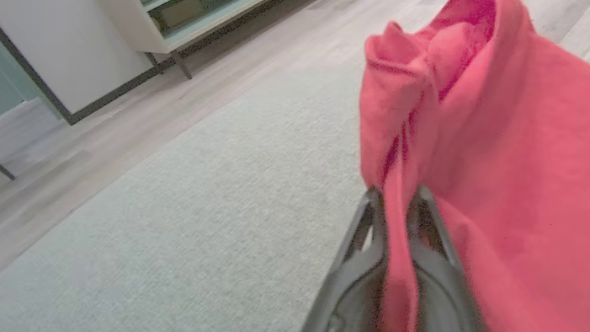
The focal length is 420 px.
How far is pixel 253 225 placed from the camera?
30.7cm

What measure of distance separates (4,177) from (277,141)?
1969mm

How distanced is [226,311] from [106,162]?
5.040 feet

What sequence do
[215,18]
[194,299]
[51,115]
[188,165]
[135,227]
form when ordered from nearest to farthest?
1. [194,299]
2. [135,227]
3. [188,165]
4. [215,18]
5. [51,115]

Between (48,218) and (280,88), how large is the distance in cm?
125.3

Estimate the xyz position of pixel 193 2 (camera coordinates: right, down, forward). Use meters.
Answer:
(-0.467, -0.775, 2.104)

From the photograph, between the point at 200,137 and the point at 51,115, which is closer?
the point at 200,137

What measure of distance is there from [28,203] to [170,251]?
1.56 metres

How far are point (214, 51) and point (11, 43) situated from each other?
79.7 centimetres

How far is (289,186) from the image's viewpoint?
12.79 inches

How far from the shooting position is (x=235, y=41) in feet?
7.25

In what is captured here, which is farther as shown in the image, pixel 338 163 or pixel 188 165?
pixel 188 165

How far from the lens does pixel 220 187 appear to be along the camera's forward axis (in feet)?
1.23

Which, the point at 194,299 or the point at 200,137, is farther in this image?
the point at 200,137

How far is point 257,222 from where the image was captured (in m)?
0.31

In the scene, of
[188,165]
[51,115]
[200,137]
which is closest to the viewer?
[188,165]

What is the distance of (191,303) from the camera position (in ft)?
0.91

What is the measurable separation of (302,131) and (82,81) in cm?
200.6

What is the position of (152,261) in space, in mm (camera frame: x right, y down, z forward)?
(-101, 70, 334)

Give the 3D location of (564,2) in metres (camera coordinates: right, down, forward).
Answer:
(0.852, -0.532, 1.170)

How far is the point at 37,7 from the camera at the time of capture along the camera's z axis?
6.432ft

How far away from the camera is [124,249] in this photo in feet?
1.21

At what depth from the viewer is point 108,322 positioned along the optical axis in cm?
30.6
